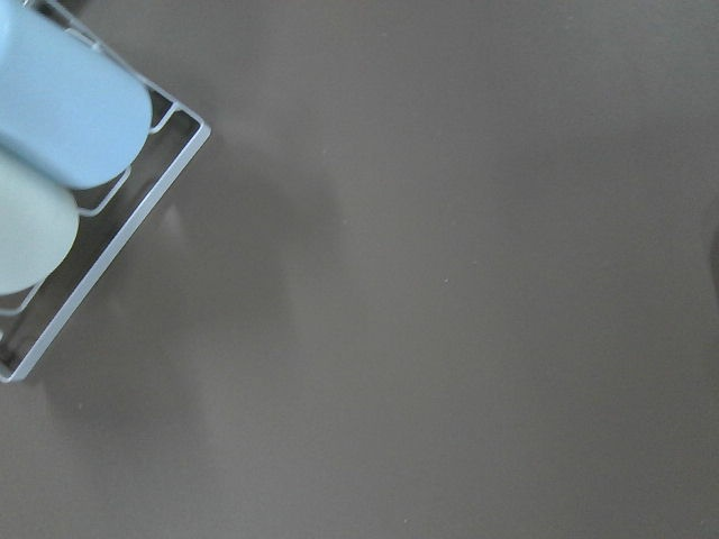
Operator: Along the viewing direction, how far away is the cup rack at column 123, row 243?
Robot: ~37.1 centimetres
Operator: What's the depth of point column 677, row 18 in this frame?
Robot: ~35.3 centimetres
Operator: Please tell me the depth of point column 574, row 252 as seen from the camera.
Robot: ~34.3 centimetres
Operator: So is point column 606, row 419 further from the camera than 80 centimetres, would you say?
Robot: No
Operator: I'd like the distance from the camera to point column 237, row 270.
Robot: ~36.2 centimetres
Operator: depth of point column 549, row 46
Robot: ~35.9 centimetres
